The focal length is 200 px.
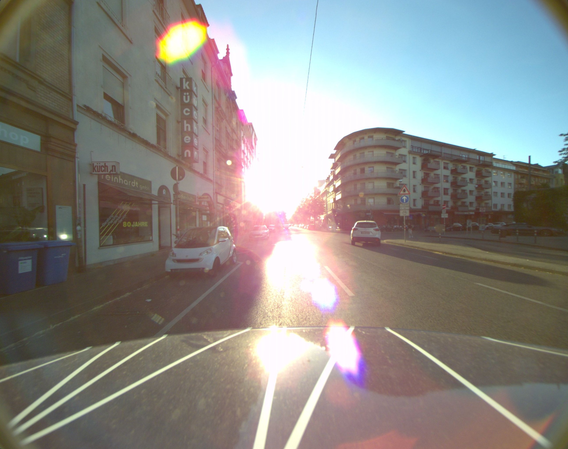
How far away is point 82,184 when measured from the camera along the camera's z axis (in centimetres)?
630

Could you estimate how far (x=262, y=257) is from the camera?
10101 mm

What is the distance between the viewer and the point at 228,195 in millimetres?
21873

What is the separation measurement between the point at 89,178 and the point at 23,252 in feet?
10.4

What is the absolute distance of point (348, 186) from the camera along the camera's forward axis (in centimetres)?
3994

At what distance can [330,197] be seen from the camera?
57955 mm

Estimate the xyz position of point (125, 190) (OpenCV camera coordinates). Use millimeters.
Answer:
(-6396, -1446, 8010)

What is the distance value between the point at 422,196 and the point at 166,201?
45194mm

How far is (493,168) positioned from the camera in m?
51.6

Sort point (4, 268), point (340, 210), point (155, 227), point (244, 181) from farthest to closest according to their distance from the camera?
point (340, 210) → point (244, 181) → point (155, 227) → point (4, 268)

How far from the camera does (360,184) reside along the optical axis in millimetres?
37135

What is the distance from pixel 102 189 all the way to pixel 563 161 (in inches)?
1539

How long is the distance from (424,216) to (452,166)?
16081mm

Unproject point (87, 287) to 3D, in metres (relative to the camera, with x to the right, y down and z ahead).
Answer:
(-5.16, 1.59, 5.22)

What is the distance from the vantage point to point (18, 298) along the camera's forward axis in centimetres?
428

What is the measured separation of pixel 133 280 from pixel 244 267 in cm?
349

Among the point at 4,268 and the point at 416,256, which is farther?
the point at 416,256

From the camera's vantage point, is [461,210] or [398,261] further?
[461,210]

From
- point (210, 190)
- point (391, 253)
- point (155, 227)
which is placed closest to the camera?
point (155, 227)

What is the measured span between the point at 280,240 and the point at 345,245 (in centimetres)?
638

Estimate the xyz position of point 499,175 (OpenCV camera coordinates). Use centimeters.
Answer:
(5664, -1348, 5281)

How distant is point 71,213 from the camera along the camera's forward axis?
5.98m

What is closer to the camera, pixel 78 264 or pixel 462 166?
pixel 78 264
